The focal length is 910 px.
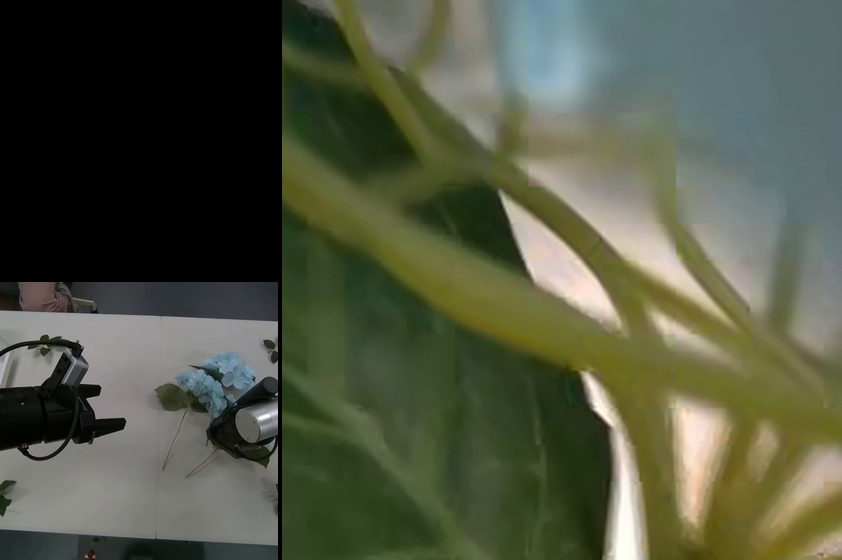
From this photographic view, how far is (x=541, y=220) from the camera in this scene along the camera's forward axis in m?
0.083

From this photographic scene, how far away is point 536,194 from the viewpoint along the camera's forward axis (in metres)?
0.083

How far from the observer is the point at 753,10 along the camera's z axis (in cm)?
7.8

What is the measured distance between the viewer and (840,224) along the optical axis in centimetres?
8.2
